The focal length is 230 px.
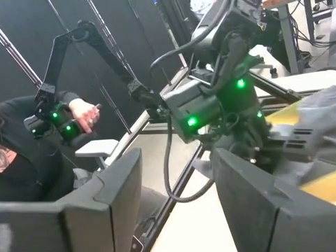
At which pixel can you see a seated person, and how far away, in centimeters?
(37, 166), 71.0 centimeters

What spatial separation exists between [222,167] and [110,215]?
0.170 ft

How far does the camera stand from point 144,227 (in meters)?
0.461

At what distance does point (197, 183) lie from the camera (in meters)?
0.535

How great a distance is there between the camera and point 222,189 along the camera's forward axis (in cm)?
9.5

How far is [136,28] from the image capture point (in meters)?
2.644

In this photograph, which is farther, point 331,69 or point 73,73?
point 73,73

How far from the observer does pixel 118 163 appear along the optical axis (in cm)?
8.5

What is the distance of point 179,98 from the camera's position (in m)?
0.301

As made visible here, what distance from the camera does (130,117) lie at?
2610 mm

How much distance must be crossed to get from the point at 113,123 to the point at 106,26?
1.007 metres

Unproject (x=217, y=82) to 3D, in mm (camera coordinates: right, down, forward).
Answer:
(62, -53, 286)

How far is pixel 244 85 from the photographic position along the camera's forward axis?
0.291 m

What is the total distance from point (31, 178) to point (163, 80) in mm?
2691

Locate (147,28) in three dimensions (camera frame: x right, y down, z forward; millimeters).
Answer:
(-257, -1206, 2794)

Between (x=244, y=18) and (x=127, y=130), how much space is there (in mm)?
2371

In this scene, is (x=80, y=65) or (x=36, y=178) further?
(x=80, y=65)

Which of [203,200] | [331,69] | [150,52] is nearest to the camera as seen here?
[203,200]
